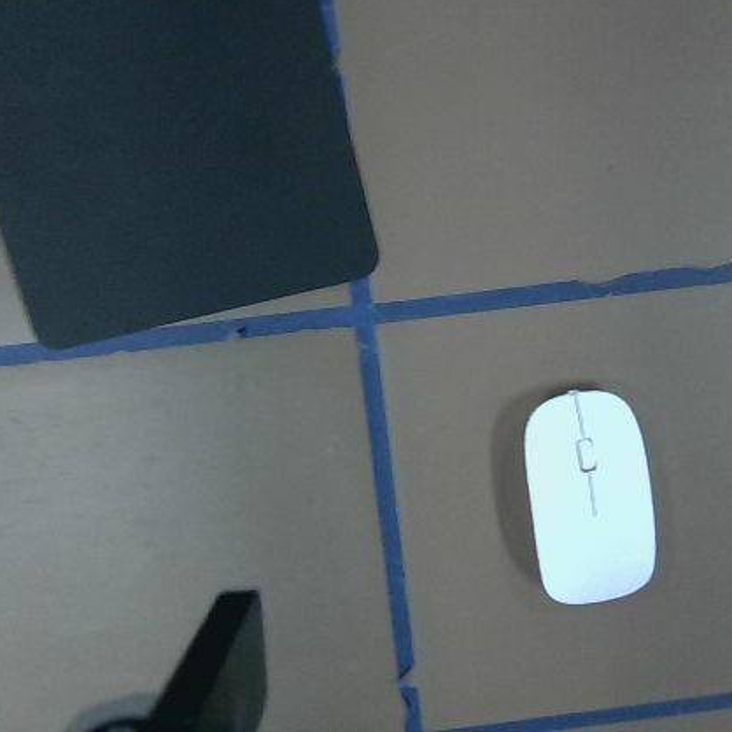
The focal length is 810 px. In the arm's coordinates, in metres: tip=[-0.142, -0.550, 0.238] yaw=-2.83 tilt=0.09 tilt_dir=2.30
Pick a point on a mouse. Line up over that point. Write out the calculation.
Mouse: pixel (584, 442)
Where the gripper would land: (454, 350)
Gap right in the image ≈ 0.059 m
Gap up in the image ≈ -0.042 m
Image right, in the arm's axes = (cos(yaw), sin(yaw)) = (cos(-2.83), sin(-2.83)) = (-0.952, -0.307)
Image up, in the arm's axes = (-sin(yaw), cos(yaw)) = (0.307, -0.952)
Move = gap right · image right + gap up · image up = 0.059 · (-0.952, -0.307) + (-0.042) · (0.307, -0.952) = (-0.069, 0.022) m
Goal = tip + move = (-0.142, -0.550) + (-0.069, 0.022) = (-0.211, -0.528) m
Length of the move = √((-0.069)² + 0.022²) = 0.072 m
Lined up before the move (within 0.02 m)? 0.072 ≥ 0.02, so no
